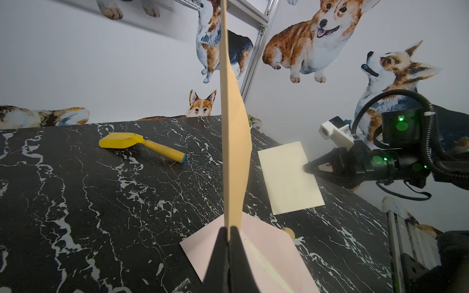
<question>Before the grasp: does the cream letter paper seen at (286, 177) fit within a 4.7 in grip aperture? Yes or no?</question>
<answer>Yes.</answer>
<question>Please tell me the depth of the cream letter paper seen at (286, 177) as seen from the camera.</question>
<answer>352 mm.</answer>
